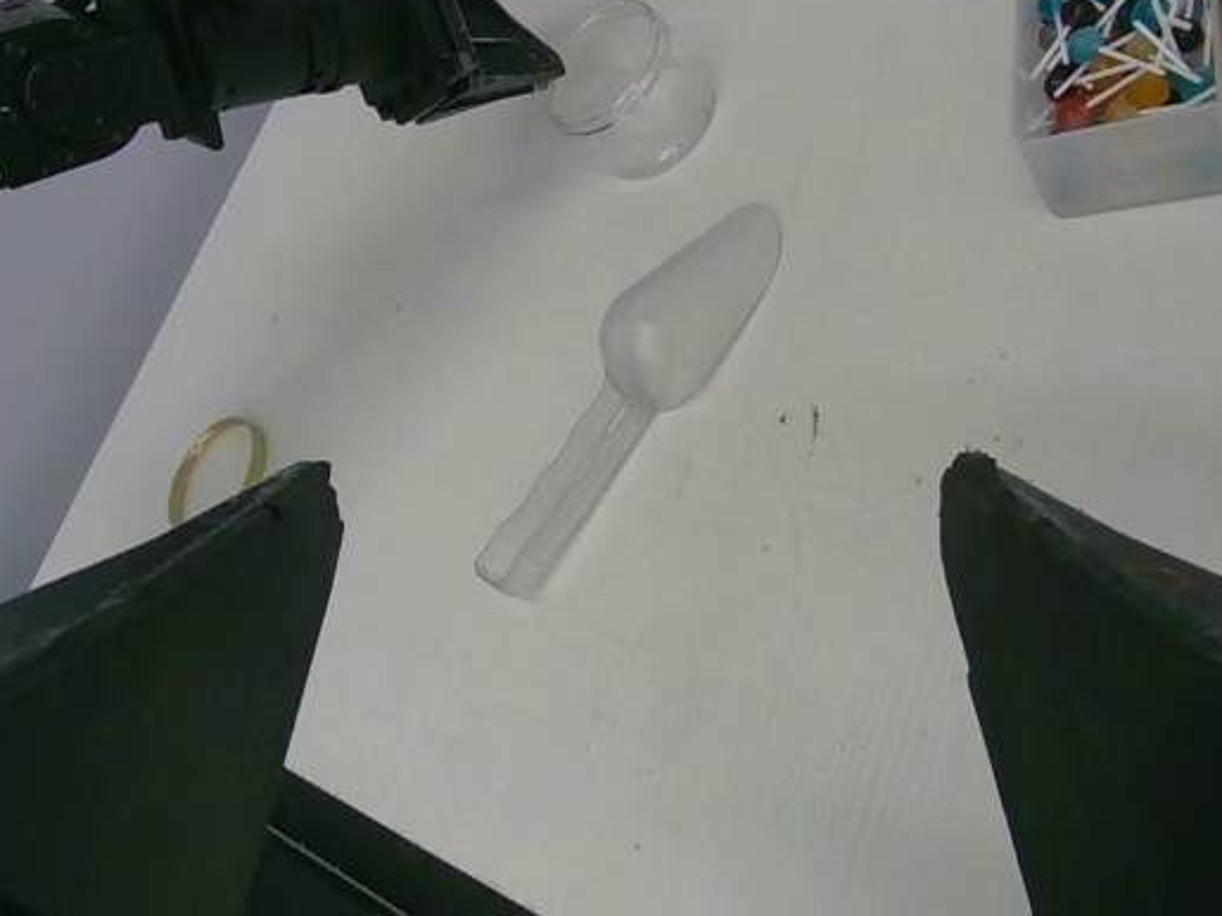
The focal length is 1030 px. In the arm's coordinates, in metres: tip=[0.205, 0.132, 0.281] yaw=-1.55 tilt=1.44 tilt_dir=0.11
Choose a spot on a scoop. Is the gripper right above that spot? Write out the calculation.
Scoop: pixel (675, 321)
Going straight down, the gripper lands at: (1074, 749)
Error right in the image: about -0.141 m
Error up in the image: about 0.207 m
Image right, in the arm's axes = (cos(yaw), sin(yaw)) = (cos(-1.55), sin(-1.55)) = (0.021, -1.000)
Image up, in the arm's axes = (-sin(yaw), cos(yaw)) = (1.000, 0.021)
Move = error right * image right + error up * image up = -0.141 * (0.021, -1.000) + 0.207 * (1.000, 0.021) = (0.204, 0.145) m
New position = tip + move = (0.205, 0.132) + (0.204, 0.145) = (0.409, 0.277) m
Length of the move = sqrt(0.204^2 + 0.145^2) = 0.250 m
Lined up (within 0.02 m)? 0.250 >= 0.02, so no
